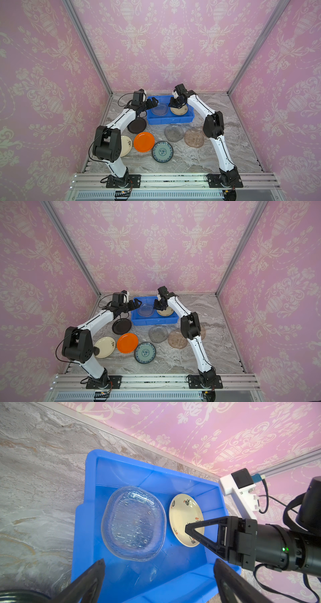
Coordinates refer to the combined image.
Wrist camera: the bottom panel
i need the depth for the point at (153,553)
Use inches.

~9.6in

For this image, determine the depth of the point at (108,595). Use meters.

~0.200m

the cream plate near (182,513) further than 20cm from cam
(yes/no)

Yes

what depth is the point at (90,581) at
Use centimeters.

~7.6cm

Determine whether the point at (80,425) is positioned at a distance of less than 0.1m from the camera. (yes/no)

No

